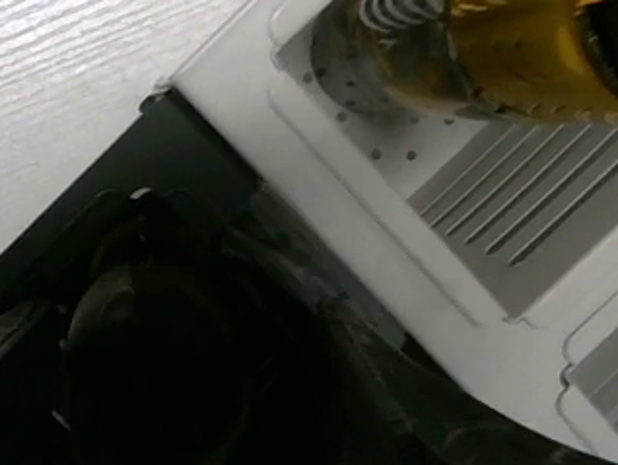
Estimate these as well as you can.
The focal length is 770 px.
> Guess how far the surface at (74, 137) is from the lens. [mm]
Roughly 262 millimeters from the viewpoint.
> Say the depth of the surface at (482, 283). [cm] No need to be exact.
17 centimeters.
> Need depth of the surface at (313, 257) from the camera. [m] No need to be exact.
Around 0.15 meters.
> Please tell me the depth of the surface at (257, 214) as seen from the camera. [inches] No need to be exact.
6 inches.
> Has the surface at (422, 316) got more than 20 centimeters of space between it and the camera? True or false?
False.
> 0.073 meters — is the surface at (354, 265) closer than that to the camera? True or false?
False.
